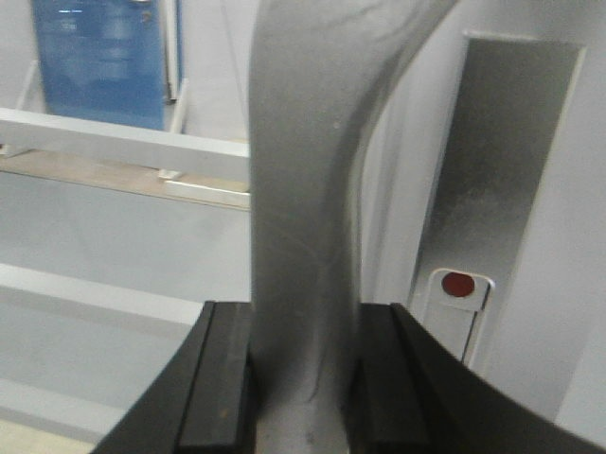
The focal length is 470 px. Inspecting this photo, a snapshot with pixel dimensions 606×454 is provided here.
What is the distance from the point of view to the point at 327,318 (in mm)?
84

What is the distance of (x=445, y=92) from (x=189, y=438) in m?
0.163

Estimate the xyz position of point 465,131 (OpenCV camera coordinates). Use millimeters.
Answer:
(66, -32, 189)

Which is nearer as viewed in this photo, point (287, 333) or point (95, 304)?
point (287, 333)

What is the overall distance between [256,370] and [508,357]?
0.589ft

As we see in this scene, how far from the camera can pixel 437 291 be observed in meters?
0.221

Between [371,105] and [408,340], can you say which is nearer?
[371,105]

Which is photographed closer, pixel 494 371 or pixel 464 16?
pixel 464 16

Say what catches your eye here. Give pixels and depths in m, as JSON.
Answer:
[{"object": "flat grey plate", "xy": [503, 170], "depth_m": 0.189}]

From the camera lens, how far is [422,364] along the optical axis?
8.0 centimetres

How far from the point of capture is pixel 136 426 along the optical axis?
68mm

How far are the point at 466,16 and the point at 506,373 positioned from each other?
165mm

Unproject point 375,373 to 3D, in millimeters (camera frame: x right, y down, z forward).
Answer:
(13, 28, 81)

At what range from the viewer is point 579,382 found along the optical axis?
217 mm

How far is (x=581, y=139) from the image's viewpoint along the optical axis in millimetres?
180

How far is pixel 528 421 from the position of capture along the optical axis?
0.065 meters

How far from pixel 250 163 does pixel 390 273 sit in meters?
0.169

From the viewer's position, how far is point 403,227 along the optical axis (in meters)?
0.217
